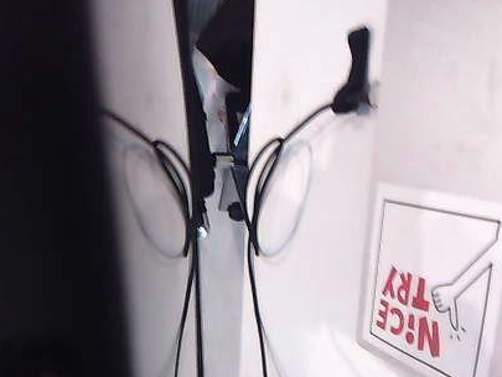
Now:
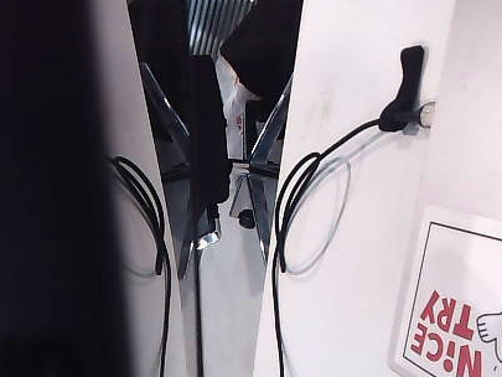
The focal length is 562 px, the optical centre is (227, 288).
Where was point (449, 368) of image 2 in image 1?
[411, 341]
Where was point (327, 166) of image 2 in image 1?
[291, 151]
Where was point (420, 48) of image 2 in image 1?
[365, 30]
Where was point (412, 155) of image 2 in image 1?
[364, 136]
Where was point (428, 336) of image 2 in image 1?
[390, 311]
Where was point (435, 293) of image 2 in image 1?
[393, 268]
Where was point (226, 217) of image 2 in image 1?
[215, 211]
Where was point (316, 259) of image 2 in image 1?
[287, 241]
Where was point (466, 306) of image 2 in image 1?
[421, 279]
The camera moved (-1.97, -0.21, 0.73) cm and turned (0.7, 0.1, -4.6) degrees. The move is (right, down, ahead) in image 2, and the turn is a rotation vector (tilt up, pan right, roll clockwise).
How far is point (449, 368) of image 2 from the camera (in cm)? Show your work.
In image 1: (411, 341)
Lens distortion: small
Corrected for the turn = (411, 341) rotated by (-0.7, -0.1, 4.6) degrees = (405, 362)
Shift in x = 405 - 449 = -44 px
Pixels from centre = 405 - 227 = 178 px
Depth = (focal length * move right - pixels from centre * move ahead) / shift = (562 * (-1.97) - 178 * 0.73) / (-44) = (-1107.14 - 129.94) / (-44) = -1237.08 / (-44) = 28.1 cm
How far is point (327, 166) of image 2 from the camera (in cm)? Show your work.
In image 1: (291, 151)
Lens distortion: small
Corrected for the turn = (291, 151) rotated by (-0.7, -0.1, 4.6) degrees = (300, 164)
Shift in x = 300 - 327 = -27 px
Pixels from centre = 300 - 227 = 73 px
Depth = (focal length * move right - pixels from centre * move ahead) / shift = (562 * (-1.97) - 73 * 0.73) / (-27) = (-1107.14 - 53.29) / (-27) = -1160.43 / (-27) = 43.0 cm
